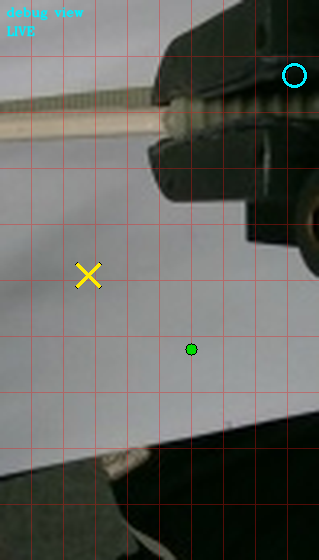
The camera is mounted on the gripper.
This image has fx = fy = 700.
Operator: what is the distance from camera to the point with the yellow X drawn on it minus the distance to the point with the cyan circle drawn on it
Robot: ~20.1cm
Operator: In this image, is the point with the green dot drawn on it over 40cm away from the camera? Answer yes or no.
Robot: no
